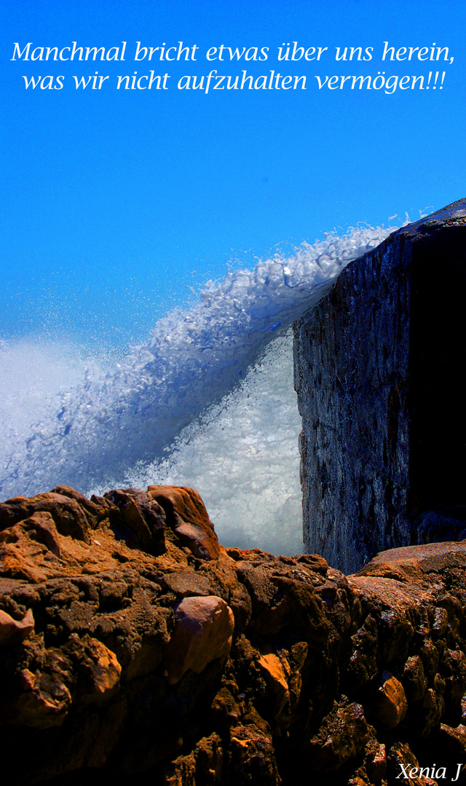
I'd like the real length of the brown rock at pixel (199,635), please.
~24 centimetres
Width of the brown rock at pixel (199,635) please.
~15 centimetres
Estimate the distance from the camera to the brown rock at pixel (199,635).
~163 centimetres
